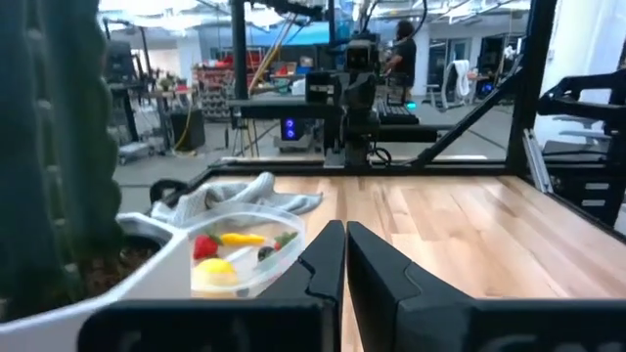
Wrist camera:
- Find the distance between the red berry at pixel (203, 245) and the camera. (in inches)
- 18.3 in
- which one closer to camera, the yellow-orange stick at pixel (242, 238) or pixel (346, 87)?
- The yellow-orange stick at pixel (242, 238)
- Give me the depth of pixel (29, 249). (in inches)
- 6.3 in
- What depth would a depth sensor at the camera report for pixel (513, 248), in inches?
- 18.7 in
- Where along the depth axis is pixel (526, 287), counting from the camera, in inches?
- 15.2 in
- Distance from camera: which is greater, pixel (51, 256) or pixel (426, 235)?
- Pixel (426, 235)
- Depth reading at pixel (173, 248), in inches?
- 8.8 in
